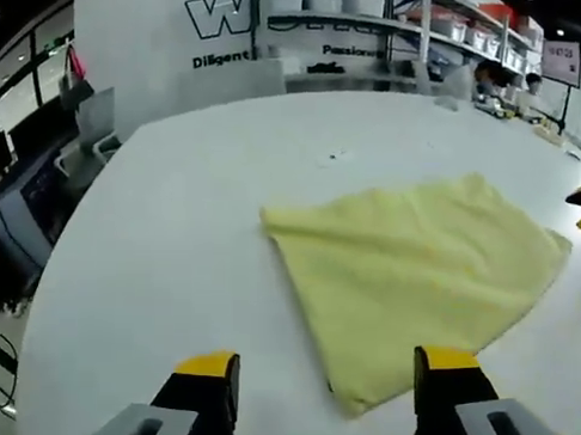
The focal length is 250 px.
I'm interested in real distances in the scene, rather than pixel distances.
Going straight from pixel 201,298 to pixel 384,343 covers 15 cm.
In this image, the depth of pixel 384,343 is roughly 15 cm.
The vector from pixel 311,48 to pixel 309,292 has a length of 269 cm.
The distance from pixel 358,234 to pixel 448,155 is 33 cm.
Pixel 358,234 lies at roughly 24 cm from the camera.
In this image, the depth of pixel 448,155 is roughly 41 cm.
Relative to pixel 309,292, pixel 311,48 is further back by 199 cm.
From the camera's viewpoint, the closer of pixel 341,81 and pixel 201,298 is pixel 201,298.
